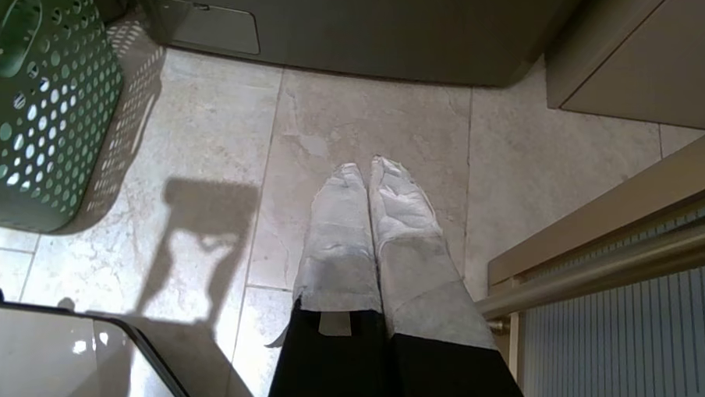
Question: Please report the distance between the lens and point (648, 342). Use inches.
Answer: Approx. 16.6 in

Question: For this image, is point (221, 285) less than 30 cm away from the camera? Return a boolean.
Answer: False

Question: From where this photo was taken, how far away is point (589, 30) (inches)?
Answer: Approx. 29.6 in

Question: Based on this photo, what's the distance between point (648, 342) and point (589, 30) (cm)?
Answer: Approx. 50.3 cm

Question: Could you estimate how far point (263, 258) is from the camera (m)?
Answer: Approx. 0.769 m

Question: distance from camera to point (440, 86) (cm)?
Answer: Approx. 88.1 cm

